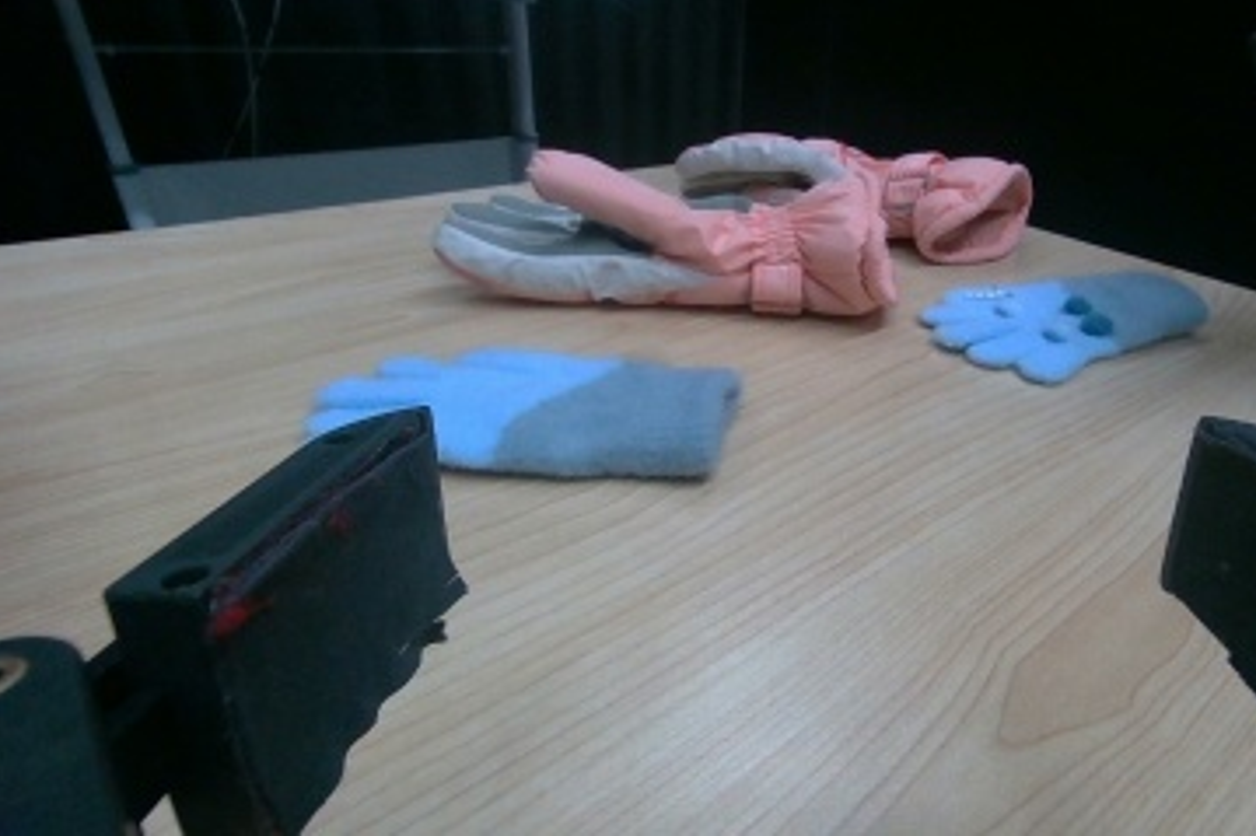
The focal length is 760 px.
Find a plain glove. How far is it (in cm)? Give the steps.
Pixel: (533, 414)
Edges: (317, 400), (729, 425)
Apparent span = sqrt((729 - 317)**2 + (425 - 400)**2) = 413 px
Physical span ~ 13.6 cm
Distance from the camera = focal length * physical span / apparent span = 760 * 13.6 / 413 = 25.0 cm
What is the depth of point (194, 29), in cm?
111.0
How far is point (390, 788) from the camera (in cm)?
13.9
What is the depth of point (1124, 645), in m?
0.181
